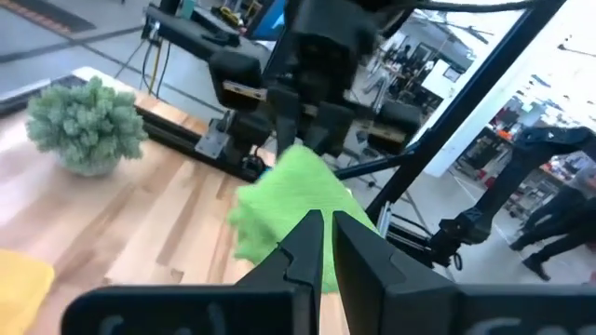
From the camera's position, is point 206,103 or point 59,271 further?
point 206,103

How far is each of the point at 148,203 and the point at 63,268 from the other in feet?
0.51

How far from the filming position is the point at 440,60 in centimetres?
365.2

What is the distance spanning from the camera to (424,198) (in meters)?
3.42

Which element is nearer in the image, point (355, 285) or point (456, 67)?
point (355, 285)

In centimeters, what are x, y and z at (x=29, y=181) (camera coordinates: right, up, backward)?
(-38.3, -1.6, -42.1)

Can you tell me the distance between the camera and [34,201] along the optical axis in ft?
1.32

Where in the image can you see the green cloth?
[293, 199]

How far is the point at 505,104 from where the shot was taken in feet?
12.46

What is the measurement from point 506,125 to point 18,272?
4702mm

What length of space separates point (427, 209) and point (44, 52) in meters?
3.63

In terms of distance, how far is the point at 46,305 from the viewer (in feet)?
1.05

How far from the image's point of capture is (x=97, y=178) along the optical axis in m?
0.48

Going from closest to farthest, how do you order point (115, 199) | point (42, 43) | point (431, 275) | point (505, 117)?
point (431, 275) → point (115, 199) → point (42, 43) → point (505, 117)

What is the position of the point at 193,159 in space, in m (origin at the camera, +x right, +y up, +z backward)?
(-0.231, 0.023, -0.647)

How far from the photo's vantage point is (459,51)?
3.56m

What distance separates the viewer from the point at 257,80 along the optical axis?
0.880 feet

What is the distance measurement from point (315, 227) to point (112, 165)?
487 millimetres
